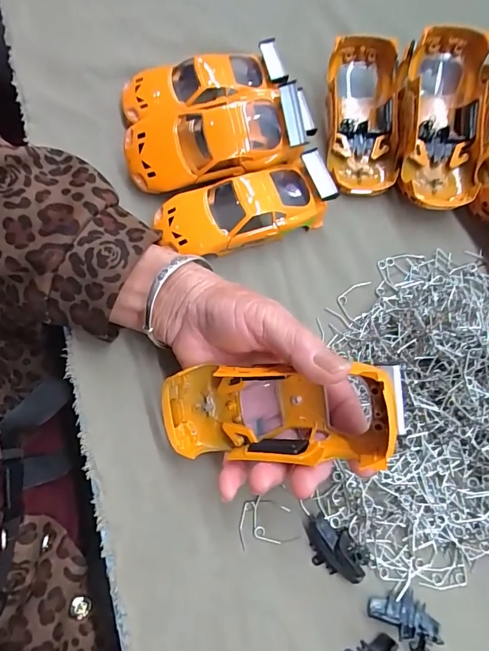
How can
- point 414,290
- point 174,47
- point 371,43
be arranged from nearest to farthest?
point 414,290, point 371,43, point 174,47

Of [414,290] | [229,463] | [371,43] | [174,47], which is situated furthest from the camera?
[174,47]

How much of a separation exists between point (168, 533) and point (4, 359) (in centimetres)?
20.2

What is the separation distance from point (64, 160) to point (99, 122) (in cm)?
9.6

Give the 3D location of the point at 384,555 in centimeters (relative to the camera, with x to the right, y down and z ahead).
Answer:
(8.4, 13.9, 25.5)

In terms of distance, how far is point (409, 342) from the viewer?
276mm

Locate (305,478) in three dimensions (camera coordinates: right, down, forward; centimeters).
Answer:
(3.2, 8.0, 22.2)

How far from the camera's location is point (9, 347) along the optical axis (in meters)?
0.354

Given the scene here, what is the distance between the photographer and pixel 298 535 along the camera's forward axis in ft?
0.852

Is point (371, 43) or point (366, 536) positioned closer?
point (366, 536)

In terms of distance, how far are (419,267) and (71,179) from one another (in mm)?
256

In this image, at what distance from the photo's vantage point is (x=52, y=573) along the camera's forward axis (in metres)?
0.309

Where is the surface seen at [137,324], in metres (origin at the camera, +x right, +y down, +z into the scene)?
(-0.069, -0.001, 0.274)

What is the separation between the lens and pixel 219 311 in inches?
9.13

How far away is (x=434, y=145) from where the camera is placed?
32.7cm

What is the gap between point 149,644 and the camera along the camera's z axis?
240mm

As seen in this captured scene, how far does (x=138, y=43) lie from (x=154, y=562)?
17.16 inches

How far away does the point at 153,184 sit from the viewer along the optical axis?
0.321m

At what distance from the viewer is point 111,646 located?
1.047 ft

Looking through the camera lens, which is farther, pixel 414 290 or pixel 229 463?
pixel 414 290

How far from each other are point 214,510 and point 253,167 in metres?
0.241

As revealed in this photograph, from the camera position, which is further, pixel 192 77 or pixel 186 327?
pixel 192 77
